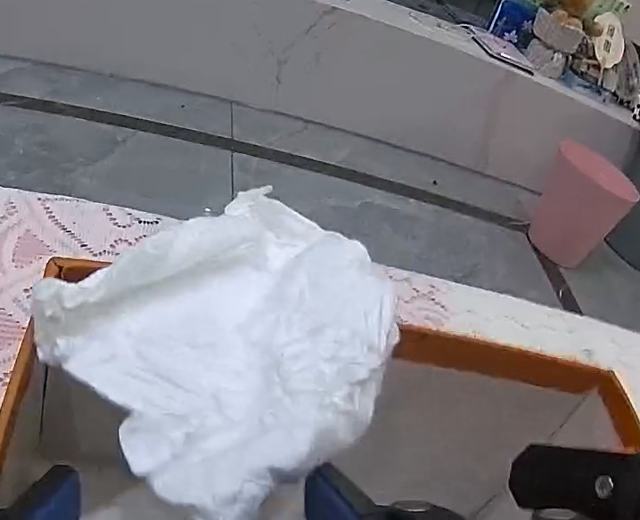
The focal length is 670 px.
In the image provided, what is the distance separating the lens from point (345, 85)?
151.4 cm

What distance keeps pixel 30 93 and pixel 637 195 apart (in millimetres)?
1330

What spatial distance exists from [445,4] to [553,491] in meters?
1.754

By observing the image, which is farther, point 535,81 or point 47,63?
point 535,81

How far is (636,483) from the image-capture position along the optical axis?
0.115 metres

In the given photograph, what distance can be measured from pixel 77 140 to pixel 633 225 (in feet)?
4.495

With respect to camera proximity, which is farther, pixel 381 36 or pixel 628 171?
pixel 628 171

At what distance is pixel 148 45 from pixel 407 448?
4.401ft

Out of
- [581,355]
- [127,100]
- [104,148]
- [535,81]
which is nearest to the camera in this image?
[581,355]

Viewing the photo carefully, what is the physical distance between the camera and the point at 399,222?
1344 millimetres

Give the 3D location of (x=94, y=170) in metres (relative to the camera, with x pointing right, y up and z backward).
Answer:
(-0.395, 0.164, -1.128)

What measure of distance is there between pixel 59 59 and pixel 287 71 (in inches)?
20.45

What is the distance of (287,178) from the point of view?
52.06 inches

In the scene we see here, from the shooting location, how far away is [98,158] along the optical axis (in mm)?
1158

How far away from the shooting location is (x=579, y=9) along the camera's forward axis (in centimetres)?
161.5

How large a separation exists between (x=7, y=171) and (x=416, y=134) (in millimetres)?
965

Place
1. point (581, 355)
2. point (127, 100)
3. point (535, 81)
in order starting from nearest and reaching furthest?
1. point (581, 355)
2. point (127, 100)
3. point (535, 81)

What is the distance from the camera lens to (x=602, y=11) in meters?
1.653

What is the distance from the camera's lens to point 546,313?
49.3cm

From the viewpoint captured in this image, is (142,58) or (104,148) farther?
(142,58)

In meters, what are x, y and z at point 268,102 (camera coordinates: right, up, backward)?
(-0.111, 0.367, -1.525)

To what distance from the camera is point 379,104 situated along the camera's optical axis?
5.093ft

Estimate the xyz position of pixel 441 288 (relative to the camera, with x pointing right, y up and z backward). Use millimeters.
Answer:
(86, -19, -466)
